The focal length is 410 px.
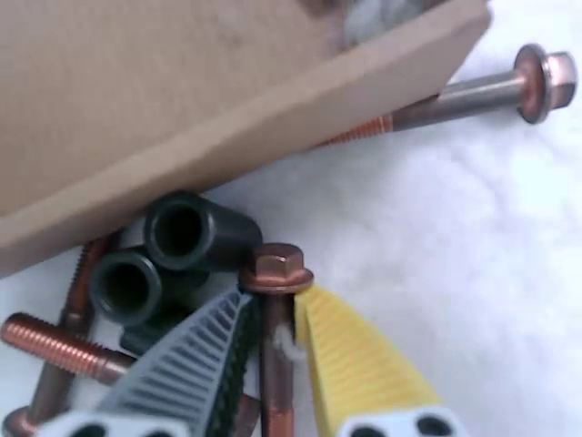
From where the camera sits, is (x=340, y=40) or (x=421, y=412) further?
(x=340, y=40)

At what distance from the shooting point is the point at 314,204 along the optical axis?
0.414 ft

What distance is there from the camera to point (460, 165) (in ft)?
0.414

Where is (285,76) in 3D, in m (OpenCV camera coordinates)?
(-0.001, -0.043, 0.124)

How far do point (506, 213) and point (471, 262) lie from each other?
0.019m

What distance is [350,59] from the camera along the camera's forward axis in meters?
0.075

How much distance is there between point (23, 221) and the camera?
8.1 cm

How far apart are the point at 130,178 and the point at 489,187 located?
0.103m

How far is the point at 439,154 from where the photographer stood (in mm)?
126

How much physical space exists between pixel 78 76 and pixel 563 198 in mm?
151

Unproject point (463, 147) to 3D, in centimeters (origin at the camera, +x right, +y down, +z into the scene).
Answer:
(5.3, -2.2, 12.6)

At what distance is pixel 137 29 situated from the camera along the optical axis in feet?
0.402

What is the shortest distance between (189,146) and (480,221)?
92 mm

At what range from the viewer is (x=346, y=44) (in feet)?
0.403

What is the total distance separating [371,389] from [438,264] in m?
0.054

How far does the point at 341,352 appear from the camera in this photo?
0.095 metres

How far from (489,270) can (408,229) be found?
1.10 inches

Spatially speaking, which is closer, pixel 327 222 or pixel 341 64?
pixel 341 64

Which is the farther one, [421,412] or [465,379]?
[465,379]

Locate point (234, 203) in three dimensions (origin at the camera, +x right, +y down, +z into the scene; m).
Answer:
(-0.017, -0.005, 0.125)

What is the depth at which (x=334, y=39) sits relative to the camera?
12.4cm
